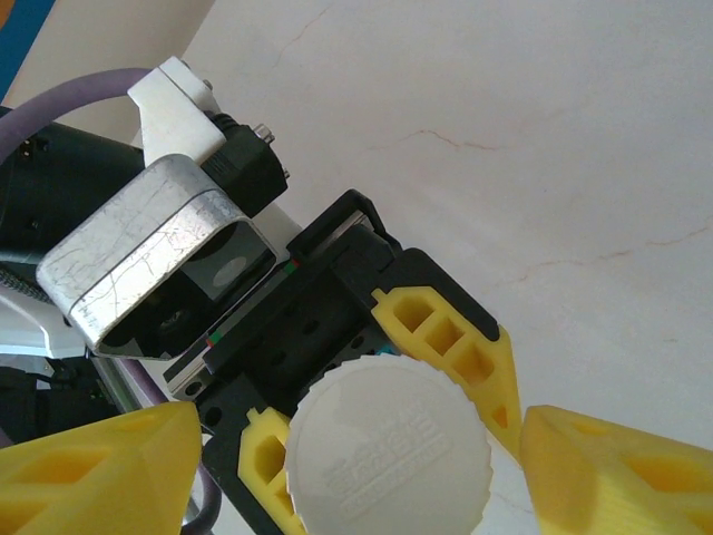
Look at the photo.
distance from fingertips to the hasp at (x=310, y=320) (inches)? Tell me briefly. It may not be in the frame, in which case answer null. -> null
